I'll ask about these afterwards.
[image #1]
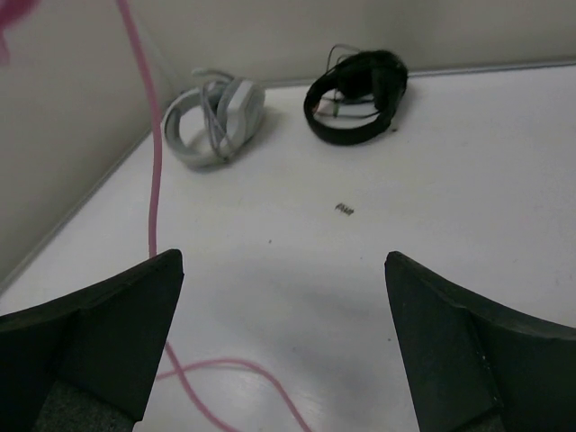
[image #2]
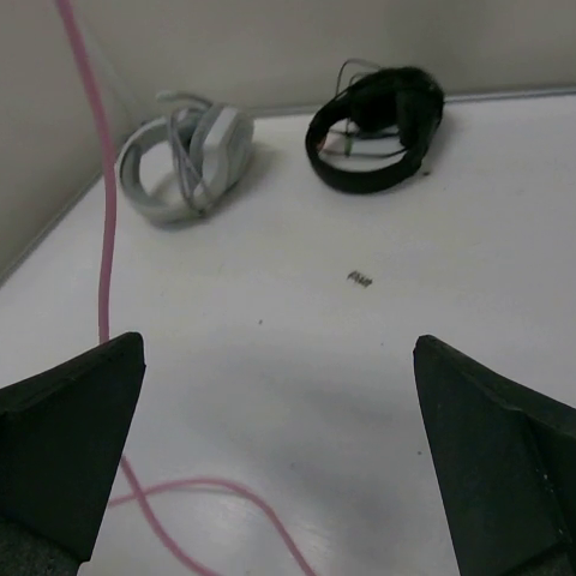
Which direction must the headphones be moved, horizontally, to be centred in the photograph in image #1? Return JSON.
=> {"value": "left"}
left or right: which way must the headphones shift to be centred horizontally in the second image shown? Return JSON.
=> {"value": "left"}
